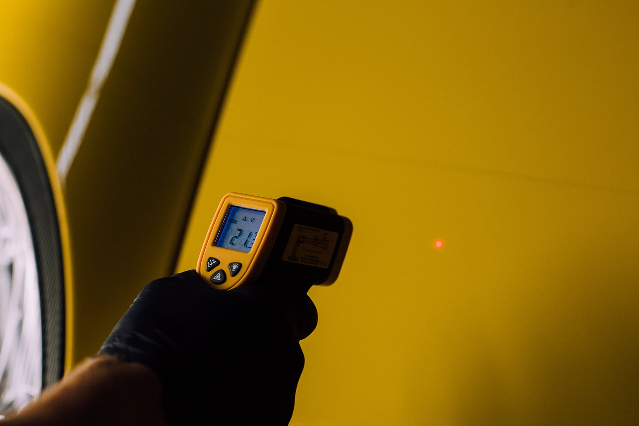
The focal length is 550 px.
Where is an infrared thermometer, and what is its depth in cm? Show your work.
Location: (273, 243)
Edge pixels: (202, 246), (349, 239)
Span in the image = √((349 − 202)² + (246 − 239)²) = 147 px
Real span ≈ 7.5 cm
Distance from the camera = focal length × real span ÷ span in the image = 550 × 7.5 ÷ 147 = 28.1 cm
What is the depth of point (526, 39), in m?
0.309
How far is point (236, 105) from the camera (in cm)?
38.9
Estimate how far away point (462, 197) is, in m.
0.309
